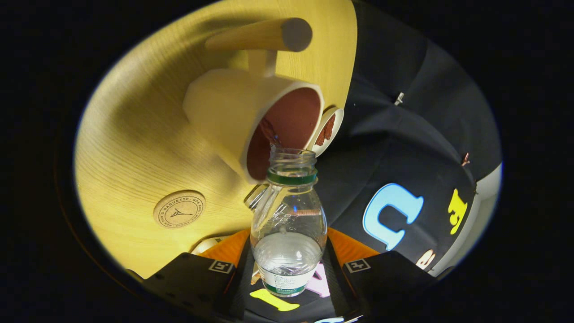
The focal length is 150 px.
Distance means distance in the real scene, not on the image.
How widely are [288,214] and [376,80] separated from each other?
967 millimetres

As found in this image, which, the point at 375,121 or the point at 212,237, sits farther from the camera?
the point at 375,121

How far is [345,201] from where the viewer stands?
550 millimetres

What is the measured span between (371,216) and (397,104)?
76.5 cm

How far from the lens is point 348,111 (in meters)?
0.747

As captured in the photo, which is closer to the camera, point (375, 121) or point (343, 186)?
point (343, 186)

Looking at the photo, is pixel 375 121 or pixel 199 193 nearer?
pixel 199 193

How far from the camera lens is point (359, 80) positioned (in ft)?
2.291

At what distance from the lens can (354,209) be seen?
53.0 cm

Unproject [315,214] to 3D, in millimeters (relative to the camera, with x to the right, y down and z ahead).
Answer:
(17, 37, 96)

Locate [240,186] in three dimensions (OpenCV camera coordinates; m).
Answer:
(-0.116, 0.050, 0.321)

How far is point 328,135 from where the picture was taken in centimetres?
52.3

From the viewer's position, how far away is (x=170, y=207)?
0.513ft

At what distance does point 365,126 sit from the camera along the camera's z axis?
69.7cm

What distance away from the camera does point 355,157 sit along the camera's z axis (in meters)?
0.626

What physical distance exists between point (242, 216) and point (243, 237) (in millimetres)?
336

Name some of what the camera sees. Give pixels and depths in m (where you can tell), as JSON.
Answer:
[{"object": "small saucer", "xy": [329, 130]}, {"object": "table", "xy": [134, 134]}, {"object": "cup", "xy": [251, 123]}, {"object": "round cork coaster", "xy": [179, 209], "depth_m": 0.175}, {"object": "bottle", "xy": [288, 224], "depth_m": 0.090}]

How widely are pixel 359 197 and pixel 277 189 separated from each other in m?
0.552
